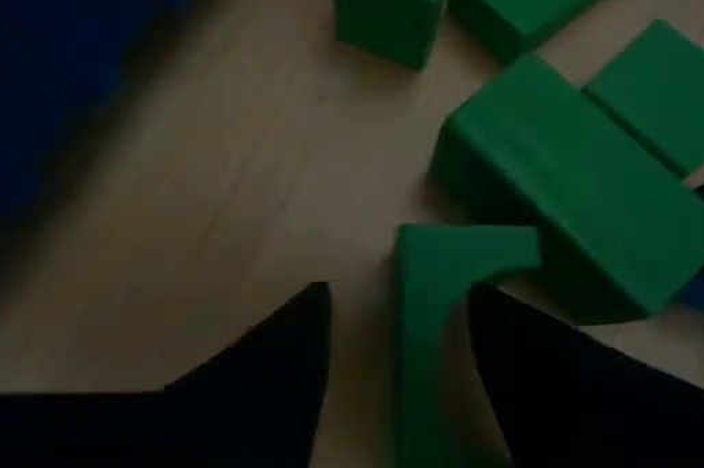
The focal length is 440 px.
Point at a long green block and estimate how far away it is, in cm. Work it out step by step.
Pixel: (536, 159)
Opposite edges: (465, 103), (674, 293)
Size in pixels = √((674 - 465)² + (293 - 103)²) = 282 px
Physical size ≈ 5.7 cm
Depth = focal length · physical size / size in pixels = 440 · 5.7 / 282 = 8.9 cm
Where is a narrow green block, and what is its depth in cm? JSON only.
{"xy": [670, 93], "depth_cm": 10.5}
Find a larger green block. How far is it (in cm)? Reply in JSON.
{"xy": [386, 4], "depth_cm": 11.3}
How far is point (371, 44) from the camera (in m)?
0.13
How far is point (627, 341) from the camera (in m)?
0.11
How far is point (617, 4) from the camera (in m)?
0.13
